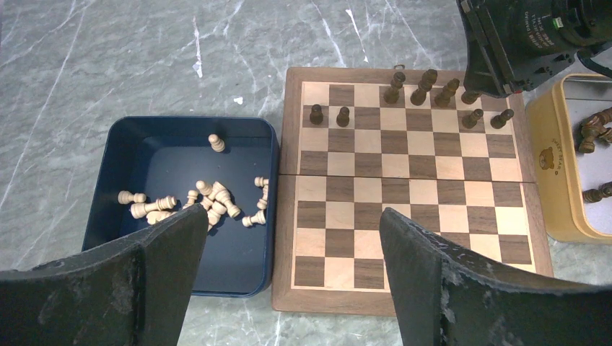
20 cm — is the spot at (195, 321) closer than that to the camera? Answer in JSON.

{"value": false}

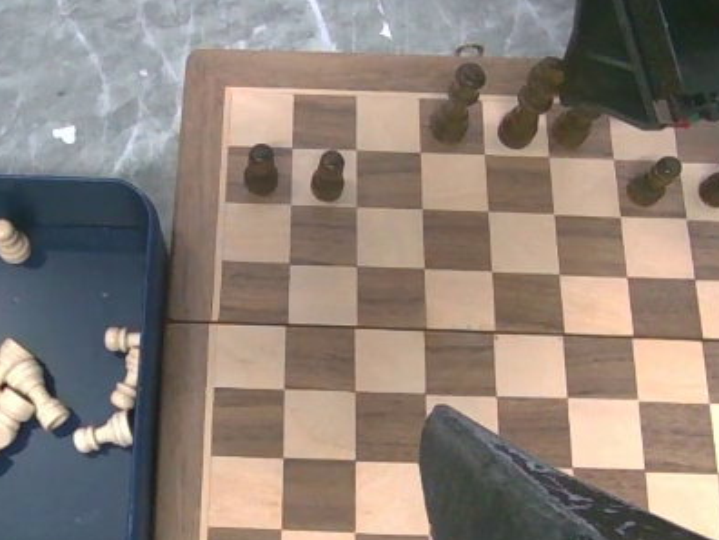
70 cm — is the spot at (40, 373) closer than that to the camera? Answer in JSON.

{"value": true}

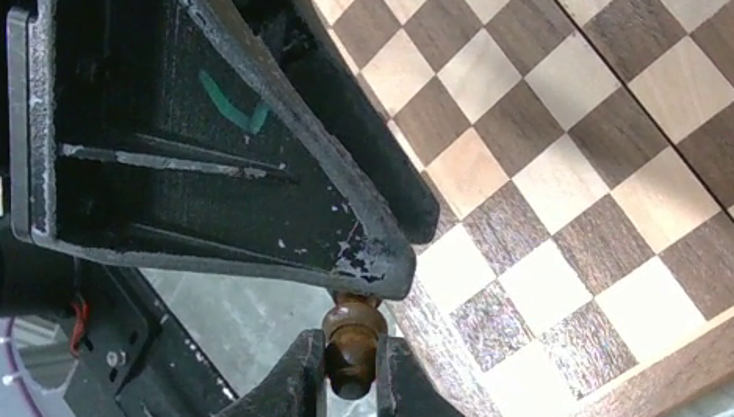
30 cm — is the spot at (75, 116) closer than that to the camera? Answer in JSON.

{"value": true}

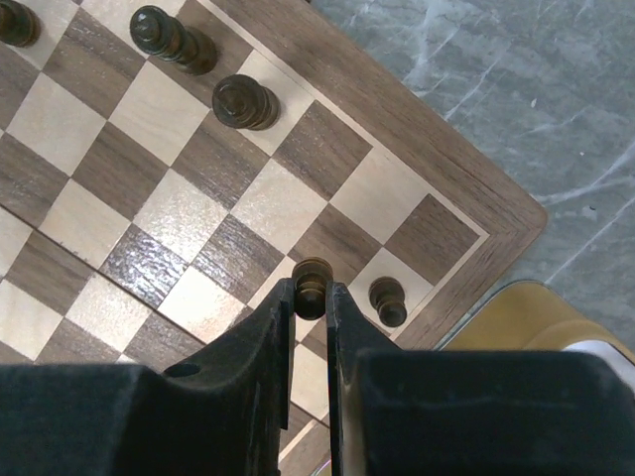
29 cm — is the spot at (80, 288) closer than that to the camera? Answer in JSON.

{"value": true}

